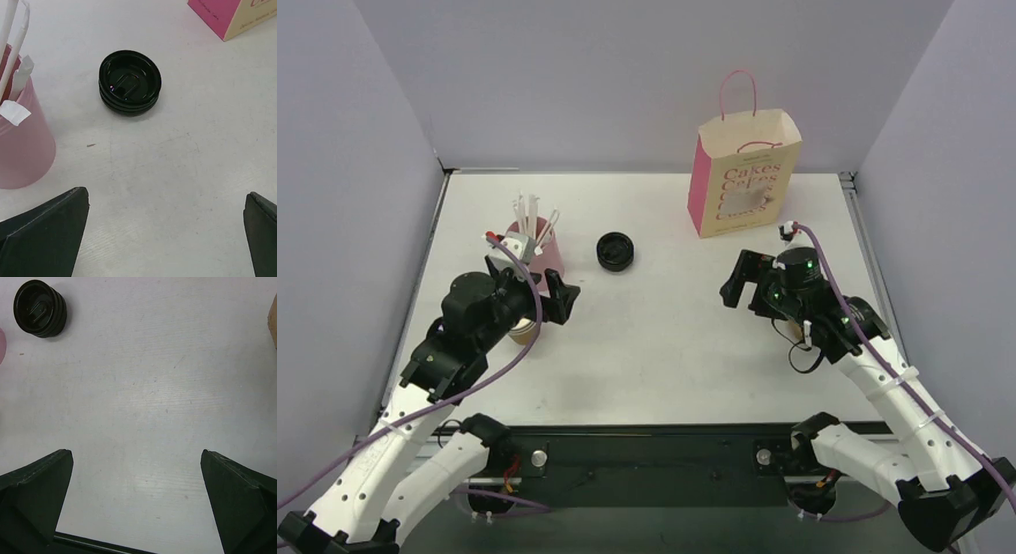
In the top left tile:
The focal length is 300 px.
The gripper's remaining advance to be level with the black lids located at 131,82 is 11 inches.
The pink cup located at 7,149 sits 8 inches from the gripper's fingertips.
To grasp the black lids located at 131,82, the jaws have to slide left.
